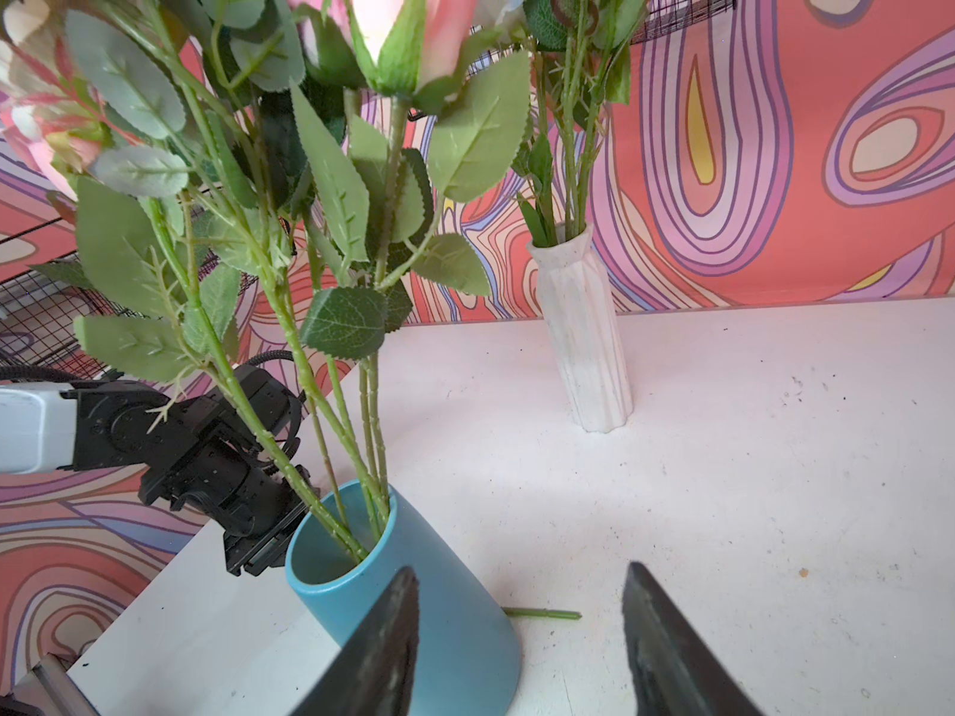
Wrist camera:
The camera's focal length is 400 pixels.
the white vase at (x=575, y=294) width (inches): 2.9
